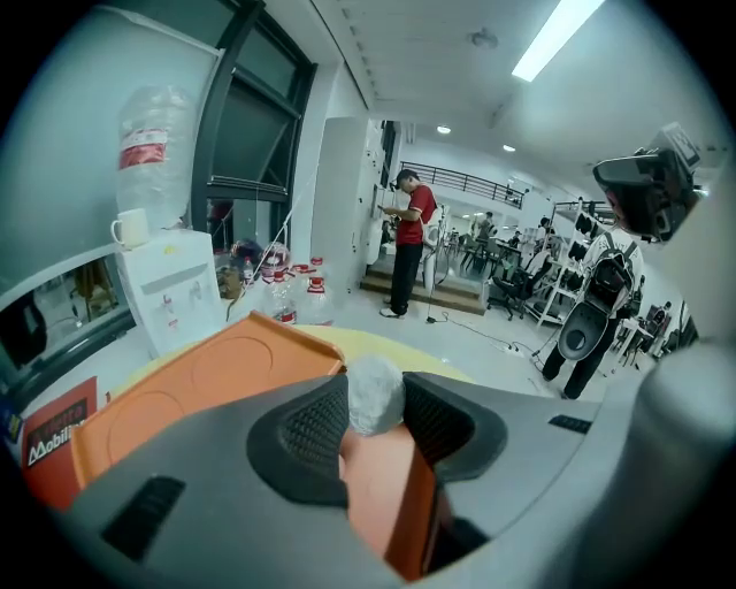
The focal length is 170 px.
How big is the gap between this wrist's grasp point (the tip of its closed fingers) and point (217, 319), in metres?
0.77

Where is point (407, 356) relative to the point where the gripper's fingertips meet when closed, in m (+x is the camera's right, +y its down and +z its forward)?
(0.054, 0.056, 0.168)

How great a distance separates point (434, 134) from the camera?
4894 mm

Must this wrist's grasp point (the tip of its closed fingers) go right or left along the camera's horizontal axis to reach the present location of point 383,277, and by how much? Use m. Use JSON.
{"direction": "right", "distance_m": 0.182}

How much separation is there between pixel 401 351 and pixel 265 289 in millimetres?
1110

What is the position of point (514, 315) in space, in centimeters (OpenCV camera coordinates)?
(221.5, 38.0, 221.8)

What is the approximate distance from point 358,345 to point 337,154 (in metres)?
1.68

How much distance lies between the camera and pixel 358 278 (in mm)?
2159

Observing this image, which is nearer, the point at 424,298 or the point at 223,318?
the point at 223,318

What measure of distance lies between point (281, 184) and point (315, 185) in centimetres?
35.3

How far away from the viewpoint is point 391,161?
218.03 inches

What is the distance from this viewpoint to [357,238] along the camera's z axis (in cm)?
170.4

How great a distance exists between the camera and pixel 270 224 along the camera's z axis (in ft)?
5.31

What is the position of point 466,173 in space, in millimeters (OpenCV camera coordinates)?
(3577, -4436, 5293)

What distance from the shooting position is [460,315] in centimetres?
206.1

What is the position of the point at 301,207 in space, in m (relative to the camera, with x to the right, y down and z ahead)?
(-0.669, -0.812, 1.525)

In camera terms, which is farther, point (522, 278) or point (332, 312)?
point (522, 278)

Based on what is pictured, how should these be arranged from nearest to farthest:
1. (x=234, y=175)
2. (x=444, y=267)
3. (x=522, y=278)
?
(x=234, y=175), (x=522, y=278), (x=444, y=267)

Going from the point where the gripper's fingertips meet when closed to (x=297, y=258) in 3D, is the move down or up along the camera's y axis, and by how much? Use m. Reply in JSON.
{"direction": "up", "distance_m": 0.399}

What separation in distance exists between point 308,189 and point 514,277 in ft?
9.73

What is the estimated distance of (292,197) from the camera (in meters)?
1.50

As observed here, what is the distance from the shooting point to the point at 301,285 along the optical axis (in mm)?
1119

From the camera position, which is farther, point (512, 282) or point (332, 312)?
point (512, 282)

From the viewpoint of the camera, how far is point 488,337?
5.471 ft

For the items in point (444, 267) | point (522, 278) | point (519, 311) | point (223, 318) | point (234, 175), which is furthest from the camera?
point (444, 267)

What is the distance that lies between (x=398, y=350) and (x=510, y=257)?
11.942 feet

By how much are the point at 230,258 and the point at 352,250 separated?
1190mm
